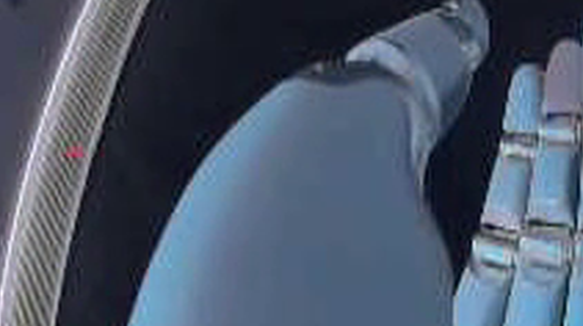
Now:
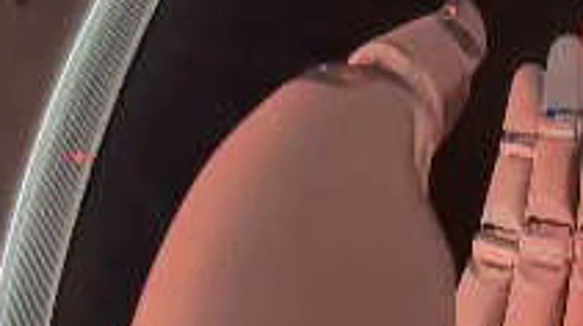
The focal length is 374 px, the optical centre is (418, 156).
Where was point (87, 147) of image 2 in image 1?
[86, 142]
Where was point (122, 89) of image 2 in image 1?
[120, 84]
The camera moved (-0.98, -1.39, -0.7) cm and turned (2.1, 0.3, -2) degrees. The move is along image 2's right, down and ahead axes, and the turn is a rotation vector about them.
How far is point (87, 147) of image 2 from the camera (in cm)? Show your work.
Match in image 1: (86, 142)
Lens distortion: too large to triangulate
Depth by eye ≈ 111.8 cm
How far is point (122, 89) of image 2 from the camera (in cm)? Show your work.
Match in image 1: (120, 84)
Lens distortion: too large to triangulate
Depth by eye ≈ 121.5 cm
